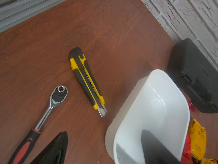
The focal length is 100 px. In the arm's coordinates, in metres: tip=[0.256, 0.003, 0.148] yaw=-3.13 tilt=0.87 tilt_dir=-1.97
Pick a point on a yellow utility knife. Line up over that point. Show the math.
Yellow utility knife: pixel (86, 80)
Spot straight below the gripper: (77, 121)
Gap right in the picture ≈ 0.013 m
Gap up in the picture ≈ 0.082 m
Picture right, in the arm's axes = (cos(yaw), sin(yaw)) = (cos(-3.13), sin(-3.13)) = (-1.000, -0.012)
Picture up, in the arm's axes = (-sin(yaw), cos(yaw)) = (0.012, -1.000)
Move = gap right × picture right + gap up × picture up = 0.013 × (-1.000, -0.012) + 0.082 × (0.012, -1.000) = (-0.012, -0.082) m
Goal = tip + move = (0.256, 0.003) + (-0.012, -0.082) = (0.244, -0.079) m
Length of the move = √((-0.012)² + (-0.082)²) = 0.083 m
Lined up before the move (within 0.02 m)? 0.083 ≥ 0.02, so no
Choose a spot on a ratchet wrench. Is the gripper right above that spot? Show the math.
Ratchet wrench: pixel (47, 113)
Spot straight below the gripper: (77, 121)
Gap right in the picture ≈ -0.058 m
Gap up in the picture ≈ 0.014 m
Picture right, in the arm's axes = (cos(yaw), sin(yaw)) = (cos(-3.13), sin(-3.13)) = (-1.000, -0.012)
Picture up, in the arm's axes = (-sin(yaw), cos(yaw)) = (0.012, -1.000)
Move = gap right × picture right + gap up × picture up = -0.058 × (-1.000, -0.012) + 0.014 × (0.012, -1.000) = (0.058, -0.013) m
Goal = tip + move = (0.256, 0.003) + (0.058, -0.013) = (0.314, -0.010) m
Length of the move = √(0.058² + (-0.013)²) = 0.059 m
Lined up (within 0.02 m)? 0.059 ≥ 0.02, so no
